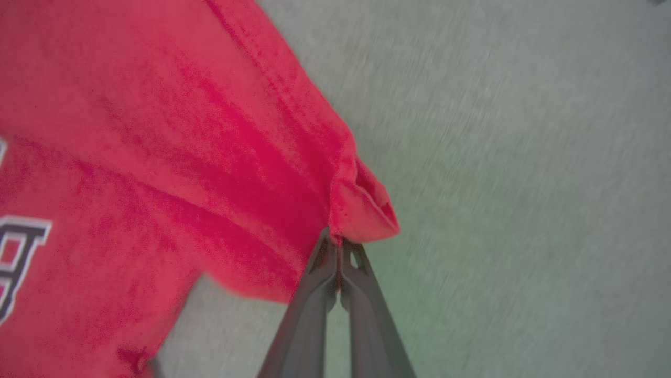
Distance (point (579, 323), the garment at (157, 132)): 274 millimeters
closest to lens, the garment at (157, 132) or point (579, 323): the garment at (157, 132)
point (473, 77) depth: 144 millimeters
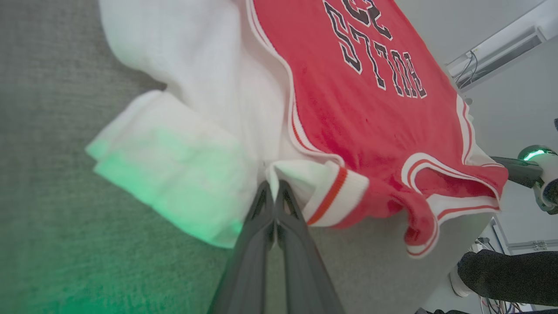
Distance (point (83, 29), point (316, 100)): 135 millimeters
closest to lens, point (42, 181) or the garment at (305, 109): point (42, 181)
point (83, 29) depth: 92 millimeters
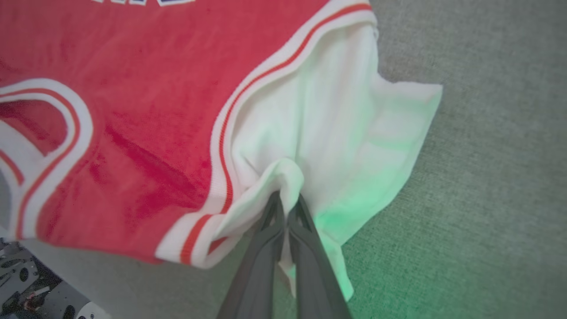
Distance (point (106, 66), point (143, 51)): 26 millimeters
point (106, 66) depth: 132 millimeters
